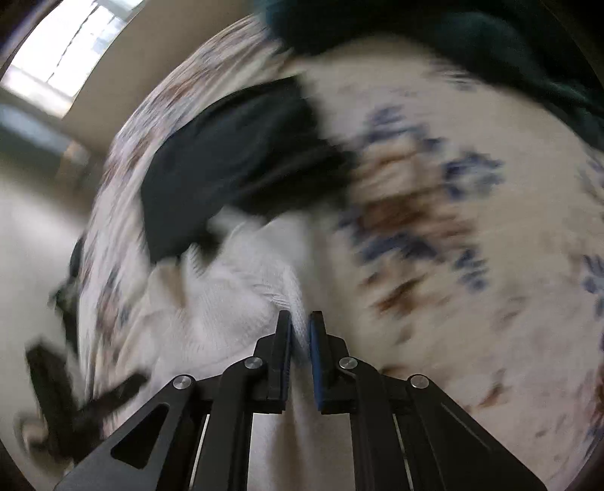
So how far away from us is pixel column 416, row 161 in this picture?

11.5 centimetres.

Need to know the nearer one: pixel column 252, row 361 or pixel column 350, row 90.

Pixel column 252, row 361.

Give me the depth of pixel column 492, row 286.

8.3 centimetres.

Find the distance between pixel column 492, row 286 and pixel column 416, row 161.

8.2 centimetres.

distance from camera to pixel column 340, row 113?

14.6 centimetres.

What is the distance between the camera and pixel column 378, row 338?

10.2 centimetres.

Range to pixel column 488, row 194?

9.2 centimetres.

